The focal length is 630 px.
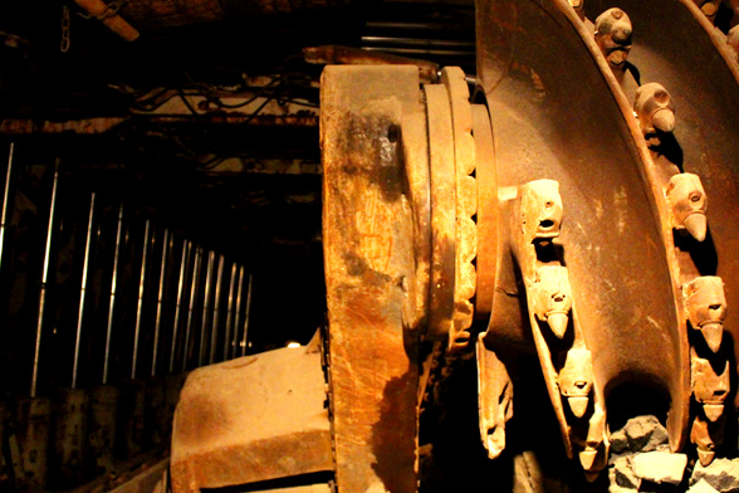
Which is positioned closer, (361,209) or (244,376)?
(361,209)

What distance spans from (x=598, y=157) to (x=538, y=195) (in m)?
0.23

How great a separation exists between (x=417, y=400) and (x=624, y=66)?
975 mm

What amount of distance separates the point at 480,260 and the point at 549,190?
0.91 ft

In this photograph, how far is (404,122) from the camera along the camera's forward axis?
1543 mm

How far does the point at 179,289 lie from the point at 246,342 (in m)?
3.61

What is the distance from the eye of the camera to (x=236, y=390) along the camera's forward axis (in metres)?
2.37

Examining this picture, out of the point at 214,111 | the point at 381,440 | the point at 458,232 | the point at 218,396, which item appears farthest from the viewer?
the point at 214,111

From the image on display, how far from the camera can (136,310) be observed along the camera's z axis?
19.2ft

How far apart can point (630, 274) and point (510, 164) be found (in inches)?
15.4

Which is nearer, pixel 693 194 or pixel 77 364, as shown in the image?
pixel 693 194

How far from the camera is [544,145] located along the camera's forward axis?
1.52m

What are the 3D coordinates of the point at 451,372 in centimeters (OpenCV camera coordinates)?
(36, 56, 275)

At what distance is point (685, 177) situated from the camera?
1.23 meters

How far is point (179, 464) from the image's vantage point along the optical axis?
2232 mm

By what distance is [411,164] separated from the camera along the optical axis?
1477mm

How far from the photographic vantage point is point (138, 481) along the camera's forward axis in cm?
357

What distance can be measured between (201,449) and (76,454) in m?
2.56

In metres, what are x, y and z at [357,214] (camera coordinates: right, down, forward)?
(-0.03, -0.08, 1.55)

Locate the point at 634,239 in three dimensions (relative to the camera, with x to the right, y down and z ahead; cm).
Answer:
(57, -1, 132)

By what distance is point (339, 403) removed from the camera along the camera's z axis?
1672mm

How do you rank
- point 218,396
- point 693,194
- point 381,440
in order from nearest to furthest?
point 693,194 < point 381,440 < point 218,396

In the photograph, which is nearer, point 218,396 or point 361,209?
point 361,209
